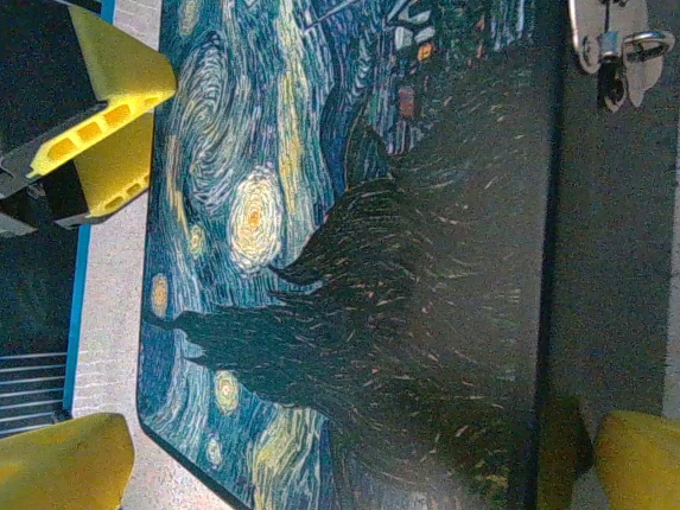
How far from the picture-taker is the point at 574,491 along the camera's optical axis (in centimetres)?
8.7

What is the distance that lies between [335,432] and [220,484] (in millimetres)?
65

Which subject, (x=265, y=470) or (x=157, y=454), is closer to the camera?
(x=265, y=470)

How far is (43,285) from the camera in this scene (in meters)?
0.660

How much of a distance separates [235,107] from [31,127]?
0.065 meters

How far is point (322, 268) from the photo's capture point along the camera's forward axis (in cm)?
11.8

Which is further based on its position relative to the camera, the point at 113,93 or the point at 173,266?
the point at 173,266

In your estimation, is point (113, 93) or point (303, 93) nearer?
point (303, 93)

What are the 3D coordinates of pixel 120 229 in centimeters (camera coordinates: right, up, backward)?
(-23.5, 2.7, -50.4)

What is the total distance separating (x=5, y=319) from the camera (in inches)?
25.11

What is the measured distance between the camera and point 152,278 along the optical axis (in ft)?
0.652

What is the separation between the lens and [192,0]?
0.175 m

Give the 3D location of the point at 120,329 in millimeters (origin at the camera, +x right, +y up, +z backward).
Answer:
(-228, -77, -485)

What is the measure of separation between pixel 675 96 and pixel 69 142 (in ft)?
0.633

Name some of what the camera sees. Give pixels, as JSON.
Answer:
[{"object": "silvery latch hardware", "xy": [621, 33]}]

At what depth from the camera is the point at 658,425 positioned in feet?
0.255

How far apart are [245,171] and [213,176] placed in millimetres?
20

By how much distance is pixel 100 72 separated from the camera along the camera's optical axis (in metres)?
0.158
